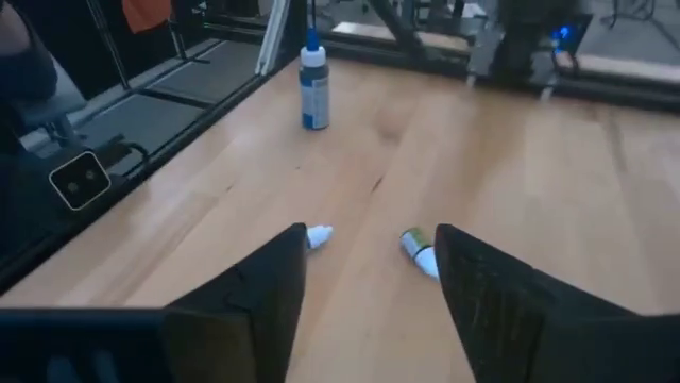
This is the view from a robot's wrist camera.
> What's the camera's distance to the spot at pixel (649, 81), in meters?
About 0.485 m.
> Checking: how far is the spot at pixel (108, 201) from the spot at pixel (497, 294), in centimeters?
Estimated: 35.7 cm.
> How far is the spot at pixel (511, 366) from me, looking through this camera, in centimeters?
The camera is 7.0 cm from the spot at pixel (511, 366).
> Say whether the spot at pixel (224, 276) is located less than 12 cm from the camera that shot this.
yes
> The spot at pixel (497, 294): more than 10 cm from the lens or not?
no
